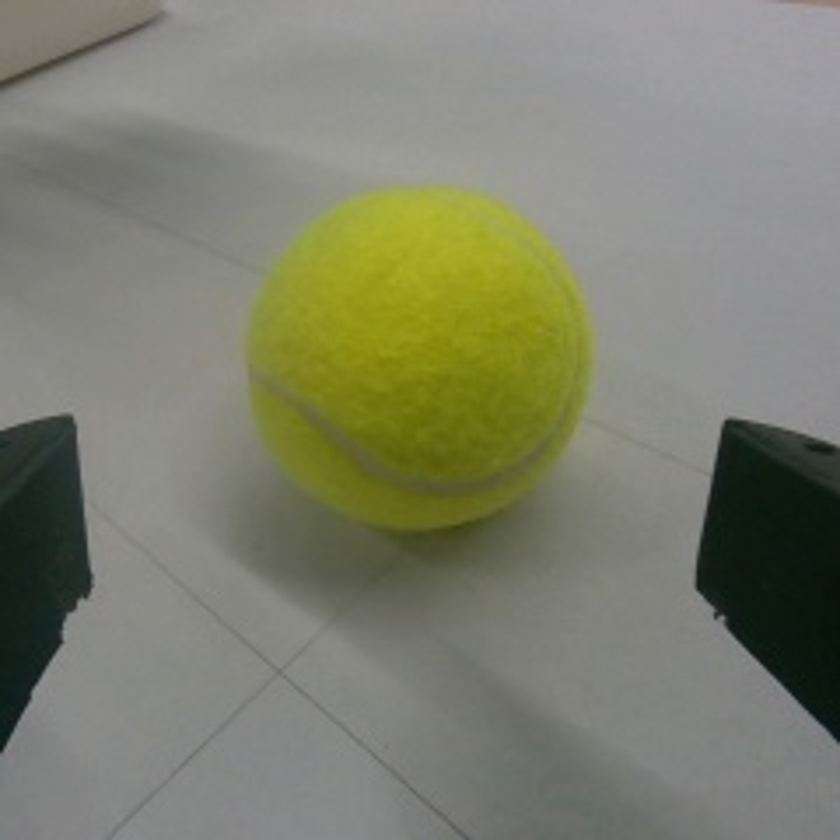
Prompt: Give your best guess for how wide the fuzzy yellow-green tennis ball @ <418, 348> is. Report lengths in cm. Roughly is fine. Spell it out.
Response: Six centimetres.

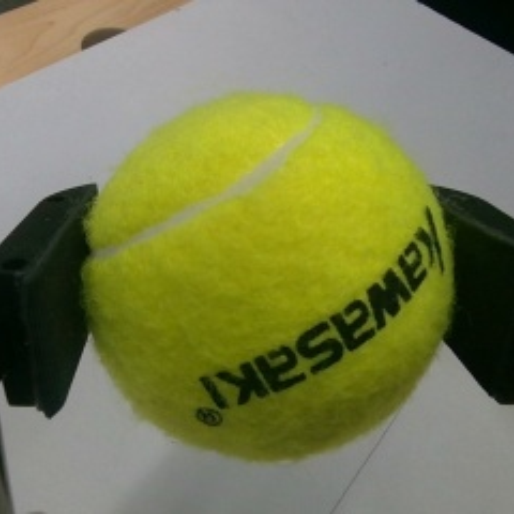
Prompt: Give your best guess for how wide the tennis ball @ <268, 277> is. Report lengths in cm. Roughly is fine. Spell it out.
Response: Seven centimetres.

